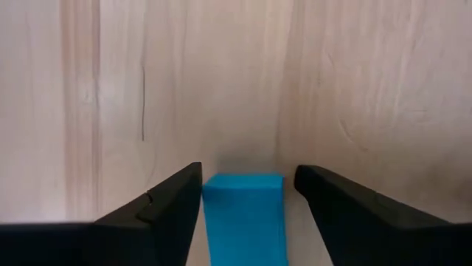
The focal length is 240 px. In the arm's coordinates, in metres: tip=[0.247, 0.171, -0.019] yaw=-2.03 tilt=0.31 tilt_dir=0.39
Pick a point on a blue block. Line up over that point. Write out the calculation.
Blue block: pixel (245, 217)
Going straight down, the gripper lands at: (258, 171)
Error right in the image ≈ -0.001 m
Error up in the image ≈ -0.011 m
Image right, in the arm's axes = (cos(yaw), sin(yaw)) = (cos(-2.03), sin(-2.03)) = (-0.443, -0.896)
Image up, in the arm's axes = (-sin(yaw), cos(yaw)) = (0.896, -0.443)
Move = error right × image right + error up × image up = -0.001 × (-0.443, -0.896) + (-0.011) × (0.896, -0.443) = (-0.009, 0.006) m
Goal = tip + move = (0.247, 0.171) + (-0.009, 0.006) = (0.238, 0.177) m
Length of the move = √((-0.009)² + 0.006²) = 0.011 m
Already lined up (within 0.02 m)? 0.011 < 0.02, so yes
